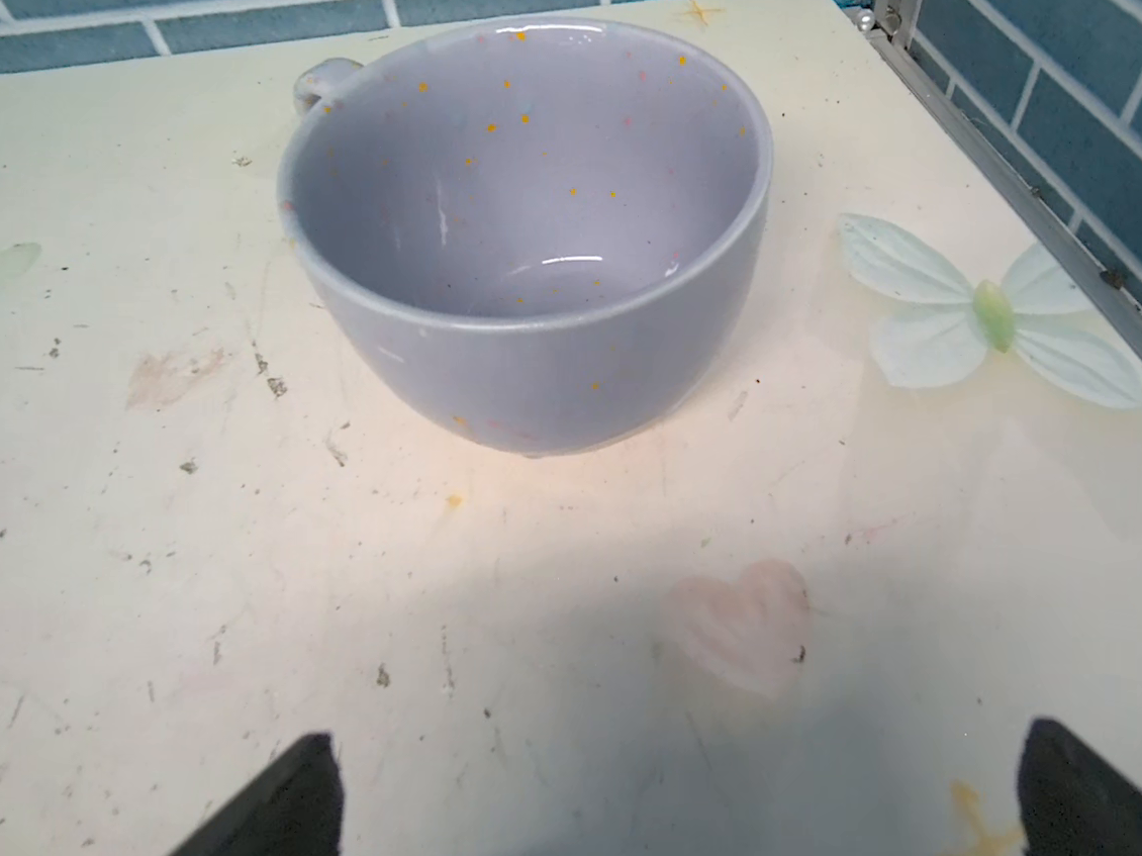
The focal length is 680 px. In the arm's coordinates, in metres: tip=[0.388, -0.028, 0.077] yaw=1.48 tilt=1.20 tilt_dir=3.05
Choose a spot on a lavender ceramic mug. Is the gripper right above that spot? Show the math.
Lavender ceramic mug: pixel (520, 184)
Going straight down, the gripper lands at: (664, 849)
Gap right in the image: about -0.044 m
Gap up in the image: about 0.164 m
Image right, in the arm's axes = (cos(yaw), sin(yaw)) = (cos(1.48), sin(1.48)) = (0.091, 0.996)
Image up, in the arm's axes = (-sin(yaw), cos(yaw)) = (-0.996, 0.091)
Move = gap right * image right + gap up * image up = -0.044 * (0.091, 0.996) + 0.164 * (-0.996, 0.091) = (-0.167, -0.029) m
Goal = tip + move = (0.388, -0.028) + (-0.167, -0.029) = (0.221, -0.057) m
Distance to move = sqrt((-0.167)^2 + (-0.029)^2) = 0.169 m
Lined up (within 0.02 m)? 0.169 >= 0.02, so no
